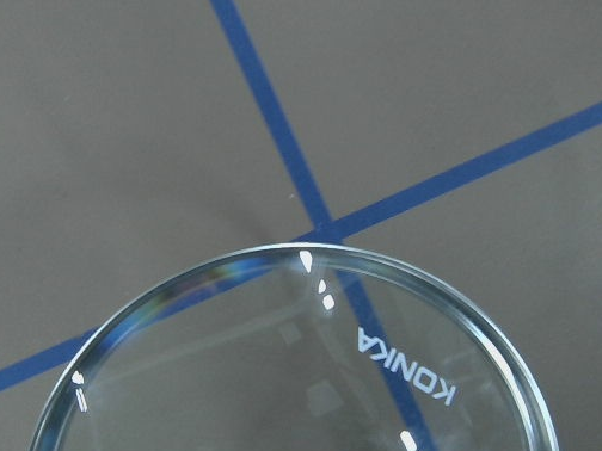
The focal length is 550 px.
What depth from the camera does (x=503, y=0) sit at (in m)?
0.26

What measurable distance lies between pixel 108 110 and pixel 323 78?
10.0cm

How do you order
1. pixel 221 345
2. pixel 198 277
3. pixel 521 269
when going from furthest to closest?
pixel 521 269, pixel 221 345, pixel 198 277

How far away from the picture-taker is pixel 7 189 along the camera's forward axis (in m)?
0.25

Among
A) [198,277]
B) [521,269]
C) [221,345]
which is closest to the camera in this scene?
[198,277]

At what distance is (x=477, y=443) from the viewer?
22.8 cm

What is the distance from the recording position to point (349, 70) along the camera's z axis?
0.840ft

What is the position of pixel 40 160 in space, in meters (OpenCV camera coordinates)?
(-0.121, -0.030, 0.251)

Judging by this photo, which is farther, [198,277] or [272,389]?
[272,389]

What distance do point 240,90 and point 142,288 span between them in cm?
10.5

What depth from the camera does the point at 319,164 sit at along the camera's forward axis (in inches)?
10.21

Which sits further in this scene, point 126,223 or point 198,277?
point 126,223

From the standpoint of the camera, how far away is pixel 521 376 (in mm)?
204

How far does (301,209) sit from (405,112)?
0.216ft

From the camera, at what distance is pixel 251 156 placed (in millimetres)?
257

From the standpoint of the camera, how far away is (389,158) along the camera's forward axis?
0.859 ft

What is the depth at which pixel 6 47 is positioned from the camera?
9.62 inches

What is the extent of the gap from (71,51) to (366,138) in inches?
5.54

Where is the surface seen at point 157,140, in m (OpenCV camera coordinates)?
(-0.067, -0.040, 0.254)

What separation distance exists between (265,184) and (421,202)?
74 millimetres

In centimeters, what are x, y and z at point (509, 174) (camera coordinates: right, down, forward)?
(9.8, -2.4, 26.6)

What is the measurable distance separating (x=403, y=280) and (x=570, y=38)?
0.15m
